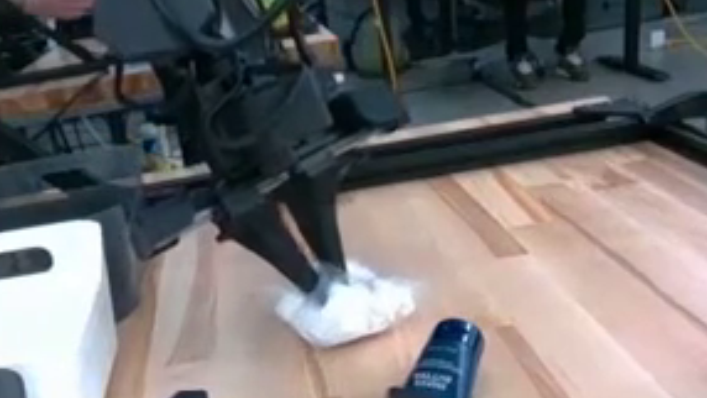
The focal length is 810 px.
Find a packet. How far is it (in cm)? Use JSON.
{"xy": [344, 302], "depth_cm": 49.2}
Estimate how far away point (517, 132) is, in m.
0.782
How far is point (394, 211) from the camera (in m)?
0.684
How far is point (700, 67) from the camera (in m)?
3.997
